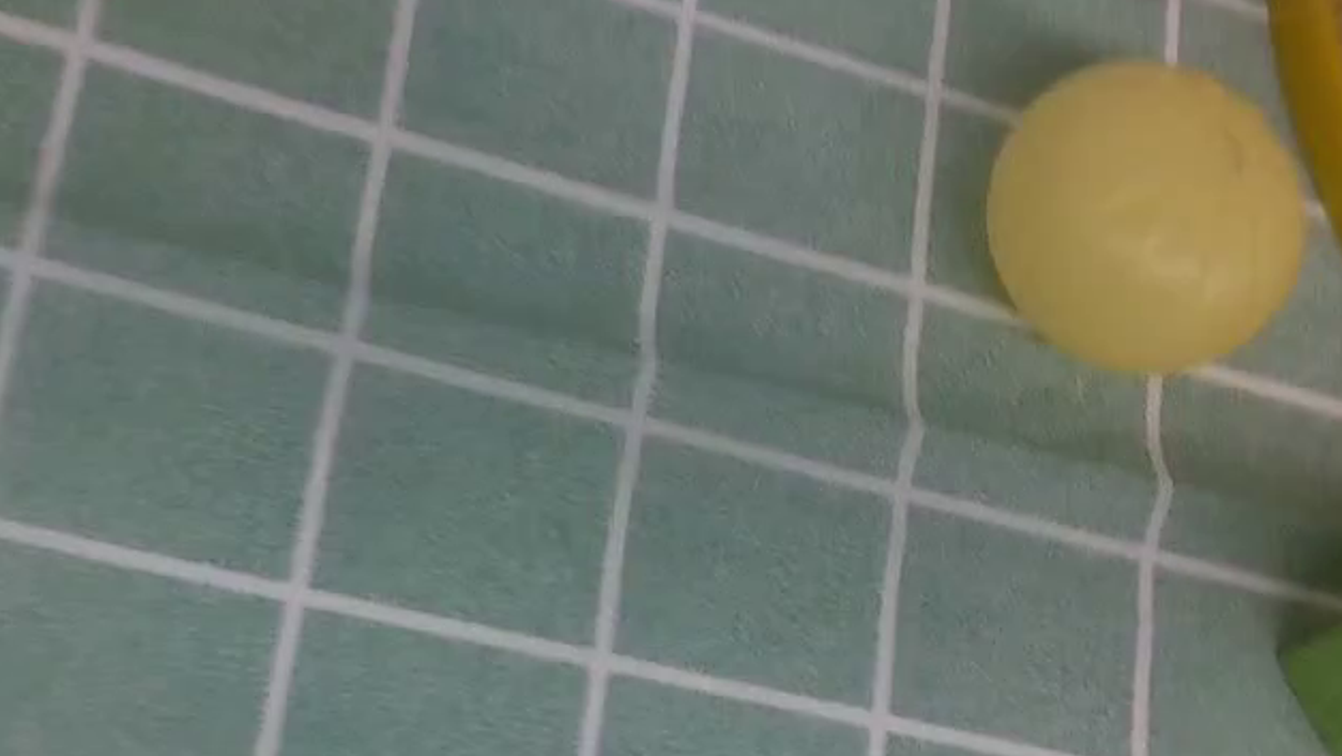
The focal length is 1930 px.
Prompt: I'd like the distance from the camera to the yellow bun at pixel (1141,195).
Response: Approximately 12.3 inches

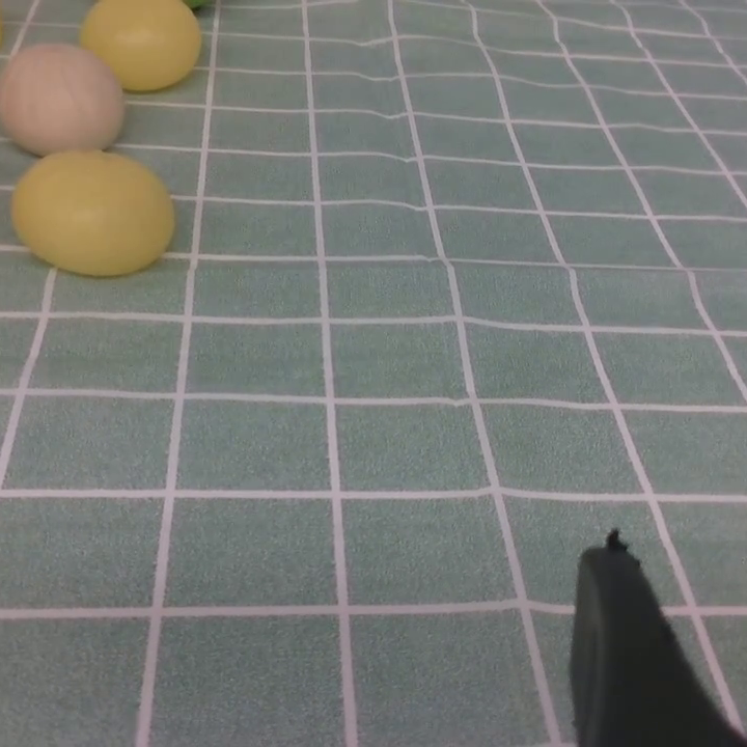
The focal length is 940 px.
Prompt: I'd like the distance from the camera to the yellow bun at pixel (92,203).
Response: Approximately 12.8 inches

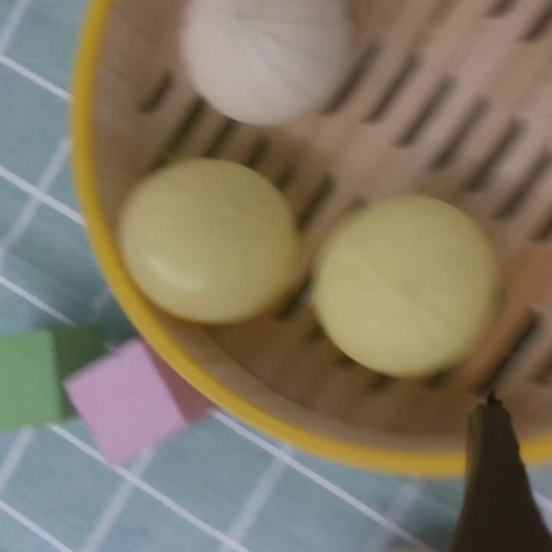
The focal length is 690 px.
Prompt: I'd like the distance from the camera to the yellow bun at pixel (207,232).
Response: Approximately 8.0 inches

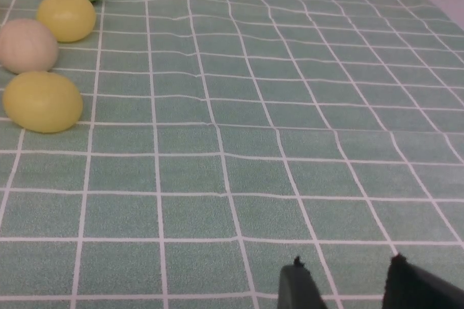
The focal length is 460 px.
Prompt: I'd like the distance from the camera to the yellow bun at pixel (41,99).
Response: Approximately 12.8 inches

